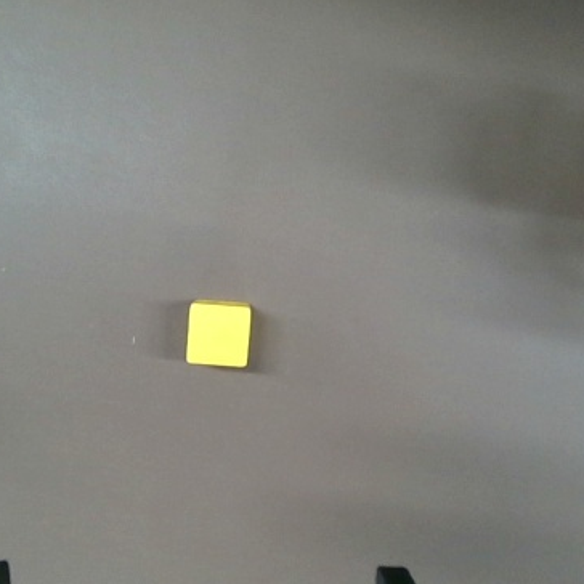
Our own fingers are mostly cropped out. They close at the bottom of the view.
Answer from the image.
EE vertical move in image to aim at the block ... Up
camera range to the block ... 50.0 cm
